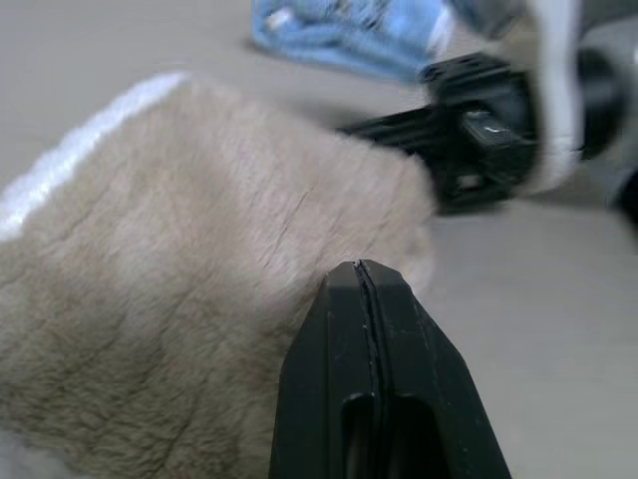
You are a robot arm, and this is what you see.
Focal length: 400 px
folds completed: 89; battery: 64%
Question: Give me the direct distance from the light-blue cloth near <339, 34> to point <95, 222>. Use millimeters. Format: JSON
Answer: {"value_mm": 267}

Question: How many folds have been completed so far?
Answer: So far, 89 folds have been completed.

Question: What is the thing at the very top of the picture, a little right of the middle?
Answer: It is a light blue piece of folded cloth.

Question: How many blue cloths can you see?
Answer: Just one.

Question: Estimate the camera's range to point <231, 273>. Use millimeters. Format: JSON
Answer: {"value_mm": 99}

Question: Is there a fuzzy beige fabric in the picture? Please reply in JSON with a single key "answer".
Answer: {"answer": "yes"}

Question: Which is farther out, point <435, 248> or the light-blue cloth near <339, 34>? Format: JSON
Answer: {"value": "light-blue cloth near <339, 34>"}

